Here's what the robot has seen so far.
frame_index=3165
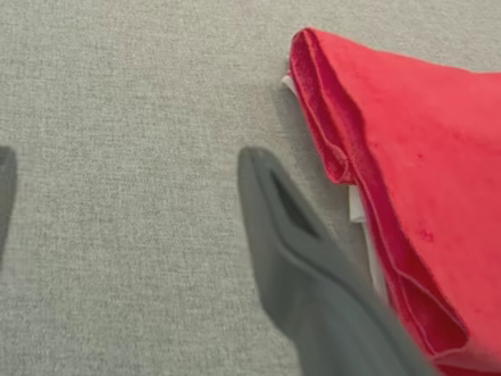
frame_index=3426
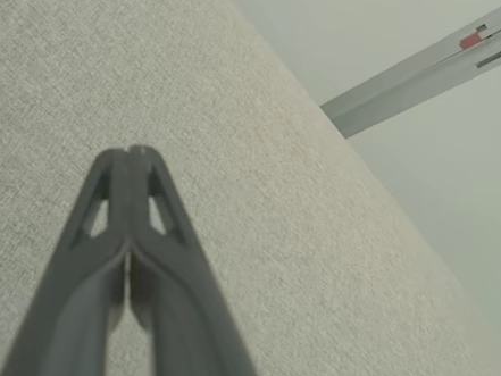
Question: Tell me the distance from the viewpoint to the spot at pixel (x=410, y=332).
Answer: 420 millimetres.

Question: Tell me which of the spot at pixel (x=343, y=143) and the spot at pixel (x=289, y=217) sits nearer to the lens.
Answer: The spot at pixel (x=289, y=217).

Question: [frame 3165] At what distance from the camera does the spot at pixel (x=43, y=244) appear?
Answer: 187 millimetres.

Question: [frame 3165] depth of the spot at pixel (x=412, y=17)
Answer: 379 millimetres.

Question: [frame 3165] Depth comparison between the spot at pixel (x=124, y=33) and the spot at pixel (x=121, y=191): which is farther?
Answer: The spot at pixel (x=124, y=33).

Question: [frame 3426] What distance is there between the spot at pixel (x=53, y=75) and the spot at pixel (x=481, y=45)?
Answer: 703 millimetres.

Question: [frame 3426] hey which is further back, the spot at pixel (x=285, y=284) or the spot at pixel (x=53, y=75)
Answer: The spot at pixel (x=285, y=284).

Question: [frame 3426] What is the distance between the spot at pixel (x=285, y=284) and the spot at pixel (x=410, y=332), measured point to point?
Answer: 147 millimetres.

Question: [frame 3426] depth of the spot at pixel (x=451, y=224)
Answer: 994 millimetres.

